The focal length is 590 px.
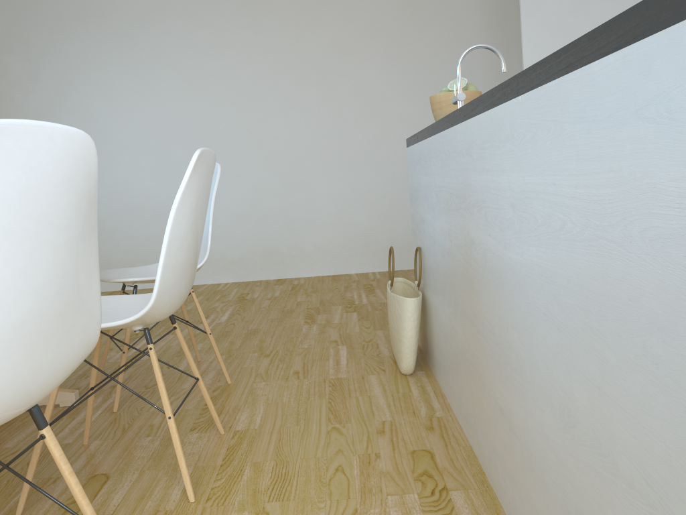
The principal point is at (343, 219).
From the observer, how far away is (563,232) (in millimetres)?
885

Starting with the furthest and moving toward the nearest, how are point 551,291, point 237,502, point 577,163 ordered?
point 237,502 > point 551,291 > point 577,163

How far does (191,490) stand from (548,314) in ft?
3.41

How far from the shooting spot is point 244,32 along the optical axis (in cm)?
483

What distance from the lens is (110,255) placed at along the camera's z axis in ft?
16.2

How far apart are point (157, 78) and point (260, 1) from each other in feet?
3.43

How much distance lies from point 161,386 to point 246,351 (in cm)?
133

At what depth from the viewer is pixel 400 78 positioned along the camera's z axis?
488 centimetres

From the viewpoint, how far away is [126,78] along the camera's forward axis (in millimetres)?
4848

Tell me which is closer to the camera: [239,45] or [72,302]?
[72,302]

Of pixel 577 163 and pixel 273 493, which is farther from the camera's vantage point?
pixel 273 493

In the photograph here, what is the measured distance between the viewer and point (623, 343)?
2.36ft

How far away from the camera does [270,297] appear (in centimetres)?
418

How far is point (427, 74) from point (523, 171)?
4.00 meters

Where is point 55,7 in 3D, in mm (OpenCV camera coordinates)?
(-2330, -1724, 4802)

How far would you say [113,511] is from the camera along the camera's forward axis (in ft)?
4.87

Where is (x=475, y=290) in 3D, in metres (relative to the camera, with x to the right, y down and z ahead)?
(0.34, 0.18, 1.50)

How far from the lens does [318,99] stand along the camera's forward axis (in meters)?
4.88

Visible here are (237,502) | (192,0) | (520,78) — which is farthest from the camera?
(192,0)

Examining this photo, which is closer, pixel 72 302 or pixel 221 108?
pixel 72 302

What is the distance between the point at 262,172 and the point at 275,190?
182 millimetres

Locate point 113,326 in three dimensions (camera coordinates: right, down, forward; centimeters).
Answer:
(-57, 27, 147)

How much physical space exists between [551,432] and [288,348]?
196 centimetres
